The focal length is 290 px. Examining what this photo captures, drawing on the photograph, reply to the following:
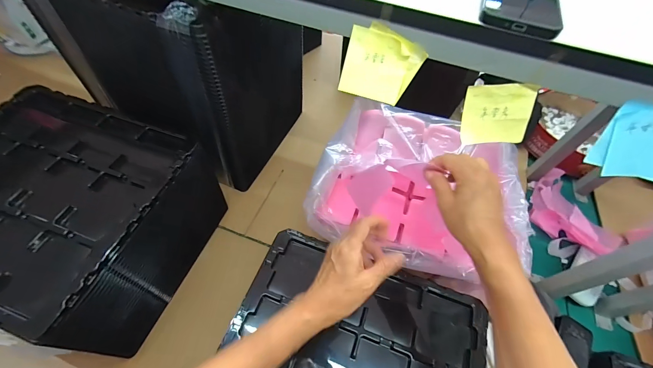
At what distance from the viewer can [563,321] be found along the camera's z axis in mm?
542

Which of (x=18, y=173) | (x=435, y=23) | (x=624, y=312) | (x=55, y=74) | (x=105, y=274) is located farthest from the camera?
(x=55, y=74)

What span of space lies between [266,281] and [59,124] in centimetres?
44.3

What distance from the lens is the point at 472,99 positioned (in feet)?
1.133

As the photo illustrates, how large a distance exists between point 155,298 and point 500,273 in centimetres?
54.1

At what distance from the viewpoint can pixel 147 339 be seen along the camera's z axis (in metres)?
0.533

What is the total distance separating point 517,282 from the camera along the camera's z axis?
284mm

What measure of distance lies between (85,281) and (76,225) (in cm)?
9.3

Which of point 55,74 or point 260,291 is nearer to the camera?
point 260,291

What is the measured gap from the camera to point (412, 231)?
1.684ft

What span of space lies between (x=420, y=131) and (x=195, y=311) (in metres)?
0.622

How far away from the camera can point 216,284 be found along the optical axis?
65.8 centimetres

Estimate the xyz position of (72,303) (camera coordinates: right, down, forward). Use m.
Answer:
(-0.311, 0.146, 0.353)

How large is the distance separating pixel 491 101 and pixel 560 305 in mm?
525

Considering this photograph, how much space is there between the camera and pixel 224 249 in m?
0.666

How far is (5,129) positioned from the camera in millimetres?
477

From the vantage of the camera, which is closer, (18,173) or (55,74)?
(18,173)

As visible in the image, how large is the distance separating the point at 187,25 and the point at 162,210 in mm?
276

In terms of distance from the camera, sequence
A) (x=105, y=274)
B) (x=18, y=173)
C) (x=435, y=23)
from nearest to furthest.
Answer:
(x=435, y=23), (x=105, y=274), (x=18, y=173)

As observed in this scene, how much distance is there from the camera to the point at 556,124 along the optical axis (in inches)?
34.72

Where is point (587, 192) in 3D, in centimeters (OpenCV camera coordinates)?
(68.9, 2.2, 75.9)

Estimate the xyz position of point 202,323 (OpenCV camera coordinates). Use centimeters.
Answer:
(-27.4, 30.9, 63.5)

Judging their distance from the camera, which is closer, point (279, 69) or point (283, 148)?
point (279, 69)
